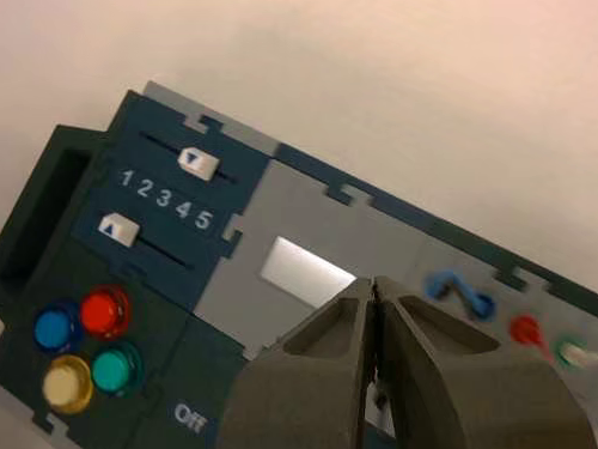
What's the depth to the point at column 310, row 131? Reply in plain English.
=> Its depth is about 38.0 cm.
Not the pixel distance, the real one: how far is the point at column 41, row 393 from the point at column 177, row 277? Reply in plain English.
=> About 11.2 cm apart.
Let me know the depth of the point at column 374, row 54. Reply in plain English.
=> Roughly 37.1 cm from the viewpoint.
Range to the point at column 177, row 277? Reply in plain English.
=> Somewhere near 30.2 cm.
